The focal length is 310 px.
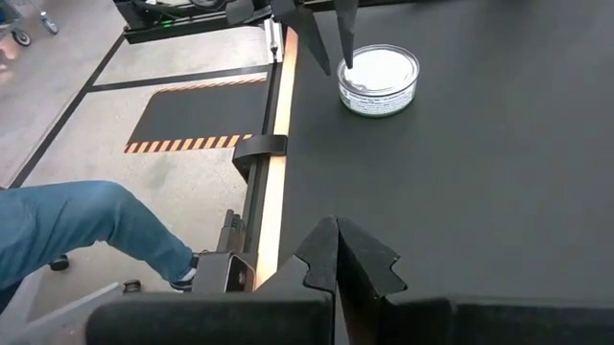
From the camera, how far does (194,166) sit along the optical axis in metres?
1.460

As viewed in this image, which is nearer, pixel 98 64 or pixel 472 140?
pixel 472 140

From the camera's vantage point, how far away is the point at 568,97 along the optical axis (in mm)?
306

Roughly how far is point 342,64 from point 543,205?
9.05 inches

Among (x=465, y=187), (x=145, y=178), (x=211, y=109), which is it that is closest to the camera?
(x=465, y=187)

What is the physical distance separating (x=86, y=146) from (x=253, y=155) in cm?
177.5

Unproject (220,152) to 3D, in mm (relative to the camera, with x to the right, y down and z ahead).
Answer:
(-412, -101, 1480)

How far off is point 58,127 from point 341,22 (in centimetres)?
215.3

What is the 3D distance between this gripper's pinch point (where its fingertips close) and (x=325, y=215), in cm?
17.1

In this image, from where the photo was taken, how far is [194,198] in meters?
1.345

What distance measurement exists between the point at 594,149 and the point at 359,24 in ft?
1.008

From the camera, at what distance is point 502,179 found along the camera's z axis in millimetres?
268

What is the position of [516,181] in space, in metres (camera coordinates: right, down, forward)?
(0.180, 0.006, 0.265)

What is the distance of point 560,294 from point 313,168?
21.5 centimetres

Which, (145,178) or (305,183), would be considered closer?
(305,183)

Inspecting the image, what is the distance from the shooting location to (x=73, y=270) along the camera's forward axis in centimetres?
127.4

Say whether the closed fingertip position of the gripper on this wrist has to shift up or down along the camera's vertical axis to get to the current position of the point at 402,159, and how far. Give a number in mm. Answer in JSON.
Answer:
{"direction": "up", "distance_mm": 32}

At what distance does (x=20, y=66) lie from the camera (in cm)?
236.2

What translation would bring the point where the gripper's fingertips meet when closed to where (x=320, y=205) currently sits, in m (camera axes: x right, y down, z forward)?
(0.002, 0.010, 0.176)

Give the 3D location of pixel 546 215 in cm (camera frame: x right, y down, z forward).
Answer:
(19.0, 3.3, 24.5)

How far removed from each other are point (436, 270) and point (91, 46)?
9.666 ft

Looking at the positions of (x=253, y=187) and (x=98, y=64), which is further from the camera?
(x=98, y=64)

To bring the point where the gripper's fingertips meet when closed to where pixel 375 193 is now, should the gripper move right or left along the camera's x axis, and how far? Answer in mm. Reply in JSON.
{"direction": "right", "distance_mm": 52}

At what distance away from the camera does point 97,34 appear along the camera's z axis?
8.080ft

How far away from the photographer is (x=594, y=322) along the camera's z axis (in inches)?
1.33

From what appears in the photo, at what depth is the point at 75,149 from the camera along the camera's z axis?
168.1 cm

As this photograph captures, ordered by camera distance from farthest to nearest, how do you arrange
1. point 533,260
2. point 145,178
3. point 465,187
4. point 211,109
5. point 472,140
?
point 211,109
point 145,178
point 472,140
point 465,187
point 533,260
